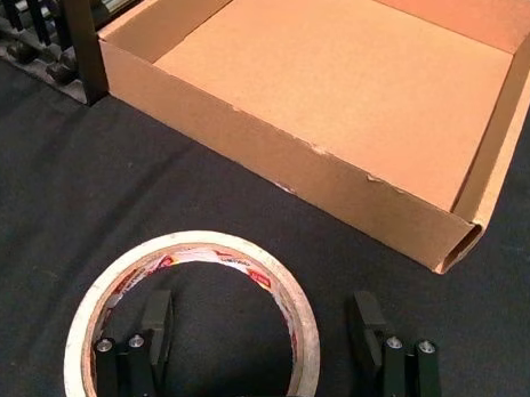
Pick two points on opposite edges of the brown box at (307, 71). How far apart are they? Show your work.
Real size ≈ 20.0 cm
Edges: (132, 9), (514, 146)
Size in the image = √((514 - 132)² + (146 - 9)²) = 406 px
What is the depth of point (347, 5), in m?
0.33
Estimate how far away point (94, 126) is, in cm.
24.0
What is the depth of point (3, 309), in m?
0.18
